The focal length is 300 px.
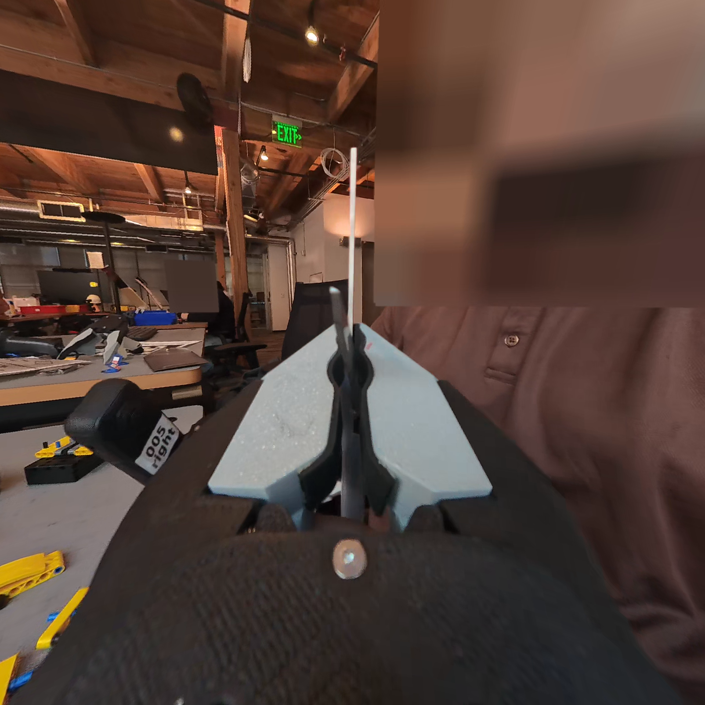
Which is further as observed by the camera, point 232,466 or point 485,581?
point 232,466

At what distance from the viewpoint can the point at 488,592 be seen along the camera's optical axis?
4.6 cm

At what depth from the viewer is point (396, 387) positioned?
9.2cm

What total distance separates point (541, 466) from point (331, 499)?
0.554 feet

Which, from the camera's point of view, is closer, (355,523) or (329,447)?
(329,447)

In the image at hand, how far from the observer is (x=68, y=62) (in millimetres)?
2776

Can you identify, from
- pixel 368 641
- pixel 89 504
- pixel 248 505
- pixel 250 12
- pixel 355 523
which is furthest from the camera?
pixel 250 12

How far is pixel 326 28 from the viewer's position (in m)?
2.822

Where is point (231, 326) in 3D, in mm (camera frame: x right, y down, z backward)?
(-1351, -294, -3312)

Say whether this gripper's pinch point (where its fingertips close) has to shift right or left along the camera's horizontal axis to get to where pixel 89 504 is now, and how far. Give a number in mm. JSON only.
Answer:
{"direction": "left", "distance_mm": 297}

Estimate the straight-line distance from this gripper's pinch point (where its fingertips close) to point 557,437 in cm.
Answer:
17.2

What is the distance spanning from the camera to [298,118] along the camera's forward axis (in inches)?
142.09

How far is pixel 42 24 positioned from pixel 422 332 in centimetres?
470.4

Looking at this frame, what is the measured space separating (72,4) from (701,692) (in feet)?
14.501

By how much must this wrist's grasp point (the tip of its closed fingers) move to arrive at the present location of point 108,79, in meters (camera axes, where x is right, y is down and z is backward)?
(-2.408, -2.680, -2.767)

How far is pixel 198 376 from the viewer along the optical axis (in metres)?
0.668

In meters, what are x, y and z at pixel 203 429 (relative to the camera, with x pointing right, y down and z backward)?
(-0.039, 0.020, -0.078)

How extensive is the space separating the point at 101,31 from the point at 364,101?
2.730 meters

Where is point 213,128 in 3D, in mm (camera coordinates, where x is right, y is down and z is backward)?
(-1576, -2549, -3363)

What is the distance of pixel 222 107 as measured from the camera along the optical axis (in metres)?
3.351

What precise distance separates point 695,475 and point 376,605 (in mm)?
204

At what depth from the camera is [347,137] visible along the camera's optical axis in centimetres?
403.9

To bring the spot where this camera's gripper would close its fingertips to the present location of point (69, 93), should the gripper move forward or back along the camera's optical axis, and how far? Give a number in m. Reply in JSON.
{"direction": "forward", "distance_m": 2.701}

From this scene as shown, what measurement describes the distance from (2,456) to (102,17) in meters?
4.214

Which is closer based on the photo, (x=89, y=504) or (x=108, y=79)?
(x=89, y=504)

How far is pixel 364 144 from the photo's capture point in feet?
12.687

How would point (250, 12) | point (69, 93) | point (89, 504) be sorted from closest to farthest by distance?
1. point (89, 504)
2. point (250, 12)
3. point (69, 93)
